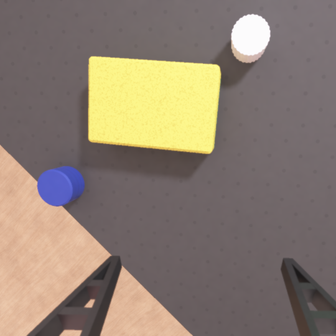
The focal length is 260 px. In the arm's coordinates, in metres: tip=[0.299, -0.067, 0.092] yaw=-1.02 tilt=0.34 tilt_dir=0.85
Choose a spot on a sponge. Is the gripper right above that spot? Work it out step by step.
Sponge: at (153, 104)
Spot straight below the gripper: (216, 190)
Gap right in the image ≈ -0.047 m
Gap up in the image ≈ 0.071 m
Image right, in the arm's axes = (cos(yaw), sin(yaw)) = (cos(-1.02), sin(-1.02)) = (0.523, -0.852)
Image up, in the arm's axes = (-sin(yaw), cos(yaw)) = (0.852, 0.523)
Move = gap right × image right + gap up × image up = -0.047 × (0.523, -0.852) + 0.071 × (0.852, 0.523) = (0.036, 0.077) m
New position = tip + move = (0.299, -0.067) + (0.036, 0.077) = (0.335, 0.010) m
Distance to move = √(0.036² + 0.077²) = 0.085 m
Lined up (within 0.02 m)? 0.085 ≥ 0.02, so no
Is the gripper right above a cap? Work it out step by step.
Cap: at (249, 38)
Spot straight below the gripper: (216, 190)
Gap right in the image ≈ 0.023 m
Gap up in the image ≈ 0.117 m
Image right, in the arm's axes = (cos(yaw), sin(yaw)) = (cos(-1.02), sin(-1.02)) = (0.523, -0.852)
Image up, in the arm's axes = (-sin(yaw), cos(yaw)) = (0.852, 0.523)
Move = gap right × image right + gap up × image up = 0.023 × (0.523, -0.852) + 0.117 × (0.852, 0.523) = (0.112, 0.042) m
New position = tip + move = (0.299, -0.067) + (0.112, 0.042) = (0.411, -0.025) m
Distance to move = √(0.112² + 0.042²) = 0.120 m
Lined up (within 0.02 m)? 0.120 ≥ 0.02, so no
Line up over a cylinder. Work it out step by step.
Cylinder: at (60, 185)
Spot straight below the gripper: (216, 190)
Gap right in the image ≈ -0.133 m
Gap up in the image ≈ 0.003 m
Image right, in the arm's axes = (cos(yaw), sin(yaw)) = (cos(-1.02), sin(-1.02)) = (0.523, -0.852)
Image up, in the arm's axes = (-sin(yaw), cos(yaw)) = (0.852, 0.523)
Move = gap right × image right + gap up × image up = -0.133 × (0.523, -0.852) + 0.003 × (0.852, 0.523) = (-0.067, 0.115) m
New position = tip + move = (0.299, -0.067) + (-0.067, 0.115) = (0.232, 0.048) m
Distance to move = √((-0.067)² + 0.115²) = 0.133 m
Lined up already (within 0.02 m)? 0.133 ≥ 0.02, so no
